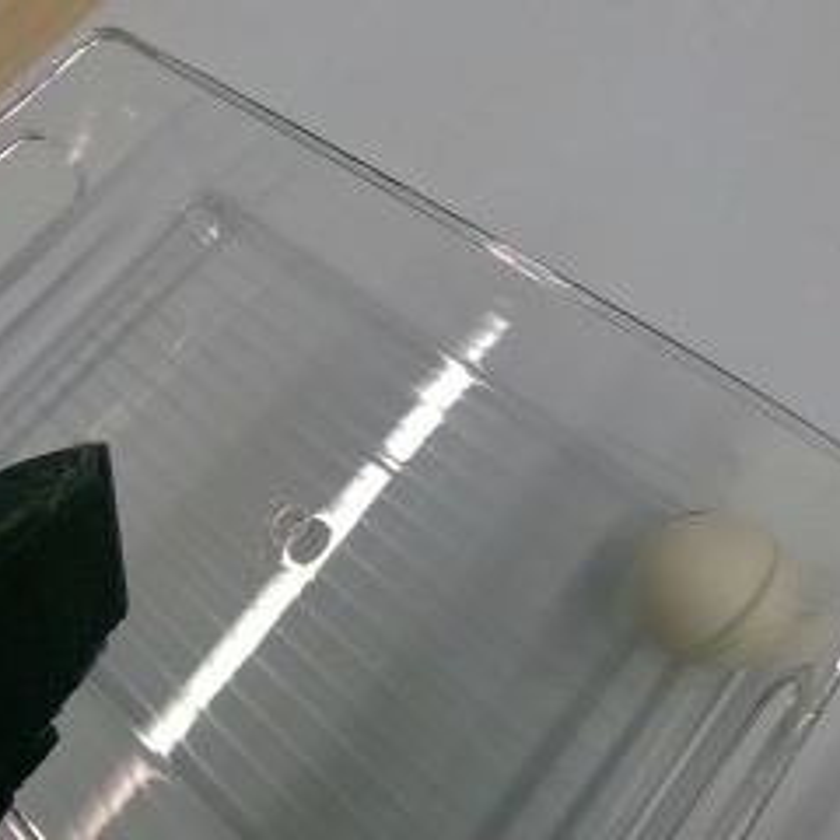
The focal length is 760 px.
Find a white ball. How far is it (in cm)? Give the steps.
Pixel: (719, 586)
Endpoints: (700, 661), (737, 515)
Size in pixels = sqrt((737 - 700)^2 + (661 - 515)^2) = 151 px
True size ≈ 3.7 cm
Depth = focal length * true size / size in pixels = 760 * 3.7 / 151 = 18.6 cm
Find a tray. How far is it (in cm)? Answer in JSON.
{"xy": [411, 435], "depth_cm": 24.9}
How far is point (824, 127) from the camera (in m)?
0.273
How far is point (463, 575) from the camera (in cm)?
23.0
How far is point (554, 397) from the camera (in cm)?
24.8
